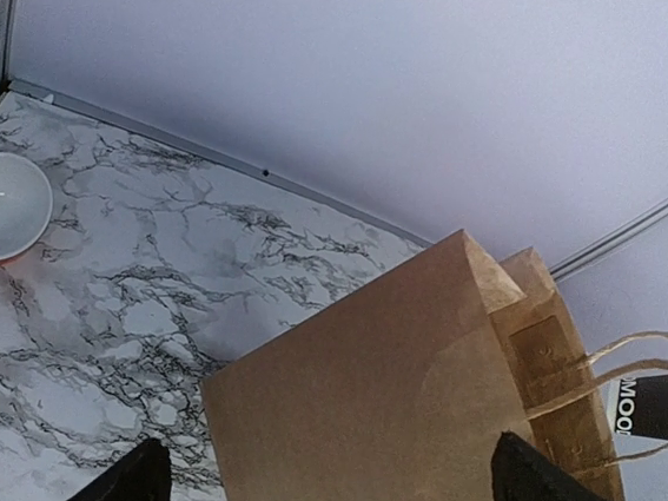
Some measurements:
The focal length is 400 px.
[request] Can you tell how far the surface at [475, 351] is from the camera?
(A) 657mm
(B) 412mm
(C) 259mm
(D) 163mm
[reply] (D) 163mm
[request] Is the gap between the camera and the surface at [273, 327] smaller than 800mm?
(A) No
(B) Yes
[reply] (B) Yes
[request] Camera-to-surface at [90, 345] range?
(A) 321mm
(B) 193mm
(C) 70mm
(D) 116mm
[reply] (A) 321mm
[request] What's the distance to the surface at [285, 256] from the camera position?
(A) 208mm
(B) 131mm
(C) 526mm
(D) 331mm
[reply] (C) 526mm
